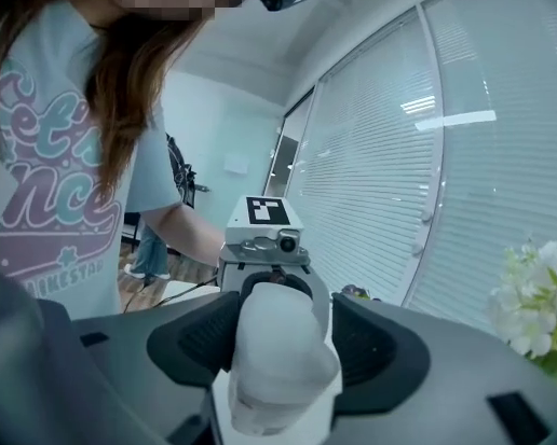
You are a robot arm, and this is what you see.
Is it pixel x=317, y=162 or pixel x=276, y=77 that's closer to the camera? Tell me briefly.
Depth-wise, of pixel x=317, y=162 and pixel x=276, y=77, the nearer is pixel x=317, y=162.
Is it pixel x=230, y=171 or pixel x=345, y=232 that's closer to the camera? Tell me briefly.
Depth-wise, of pixel x=230, y=171 and pixel x=345, y=232, the nearer is pixel x=345, y=232.
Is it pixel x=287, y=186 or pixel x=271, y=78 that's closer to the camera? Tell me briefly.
Depth-wise, of pixel x=287, y=186 and pixel x=271, y=78, the nearer is pixel x=287, y=186.
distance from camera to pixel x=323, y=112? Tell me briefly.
The estimated depth of pixel x=323, y=112 from the camera is 1.10 meters.
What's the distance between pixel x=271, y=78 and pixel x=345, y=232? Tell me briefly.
The straight-line distance between pixel x=271, y=78 and pixel x=345, y=232 is 2.66 meters.
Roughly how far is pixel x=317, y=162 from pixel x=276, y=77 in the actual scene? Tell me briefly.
In the real scene, pixel x=317, y=162 and pixel x=276, y=77 are separated by 2.13 meters, point to point.
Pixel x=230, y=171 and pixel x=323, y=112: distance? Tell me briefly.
The Euclidean distance from pixel x=230, y=171 to pixel x=323, y=112 measures 1.44 meters.
